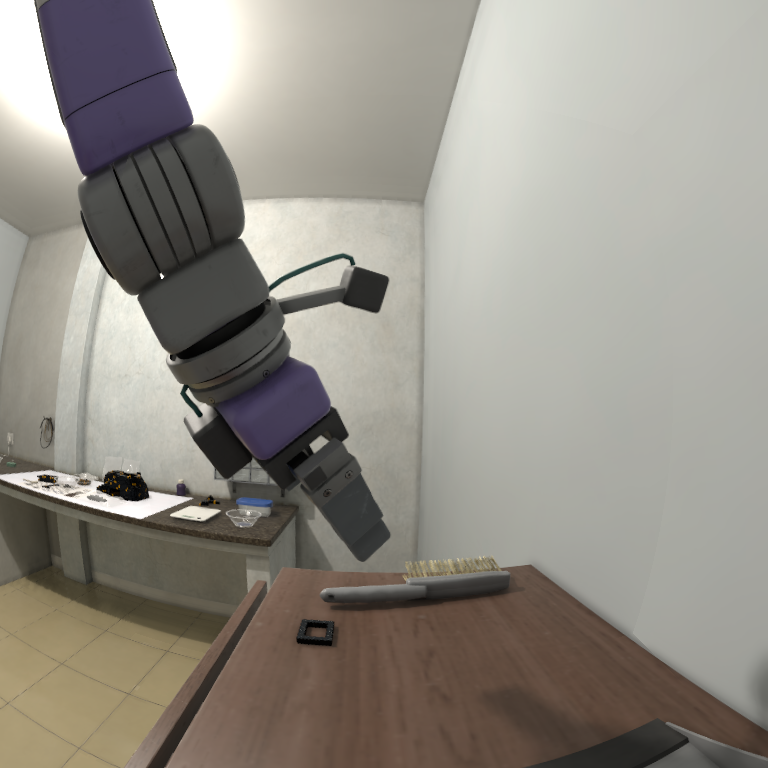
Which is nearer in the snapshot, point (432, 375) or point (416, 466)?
point (432, 375)

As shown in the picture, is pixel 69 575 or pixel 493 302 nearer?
pixel 493 302

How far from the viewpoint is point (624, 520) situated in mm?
359

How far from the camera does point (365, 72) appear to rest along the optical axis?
1131 mm

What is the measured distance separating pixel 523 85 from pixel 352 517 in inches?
35.62

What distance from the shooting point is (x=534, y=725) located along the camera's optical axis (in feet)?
0.628

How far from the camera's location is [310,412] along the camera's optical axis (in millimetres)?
181

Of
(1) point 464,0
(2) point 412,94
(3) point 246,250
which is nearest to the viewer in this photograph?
(3) point 246,250

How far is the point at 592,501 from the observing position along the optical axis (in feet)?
1.427

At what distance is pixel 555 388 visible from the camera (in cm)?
57.1

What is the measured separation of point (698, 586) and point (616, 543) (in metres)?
0.147

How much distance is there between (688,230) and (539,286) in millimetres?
373

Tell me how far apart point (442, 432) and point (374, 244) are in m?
1.224

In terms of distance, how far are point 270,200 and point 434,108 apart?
121.1 centimetres

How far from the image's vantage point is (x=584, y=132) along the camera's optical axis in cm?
41.8

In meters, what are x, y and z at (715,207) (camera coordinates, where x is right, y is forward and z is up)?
(0.312, 0.217, 0.166)

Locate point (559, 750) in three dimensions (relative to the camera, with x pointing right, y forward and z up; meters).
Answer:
(0.132, 0.155, -0.276)

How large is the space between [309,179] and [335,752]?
230.0 cm

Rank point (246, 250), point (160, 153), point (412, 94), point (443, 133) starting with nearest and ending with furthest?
1. point (160, 153)
2. point (246, 250)
3. point (412, 94)
4. point (443, 133)

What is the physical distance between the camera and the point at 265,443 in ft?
0.550

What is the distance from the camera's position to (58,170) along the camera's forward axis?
4.443 ft

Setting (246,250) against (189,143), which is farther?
(246,250)

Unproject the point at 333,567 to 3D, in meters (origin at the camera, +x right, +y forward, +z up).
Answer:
(-0.277, 1.841, -1.008)
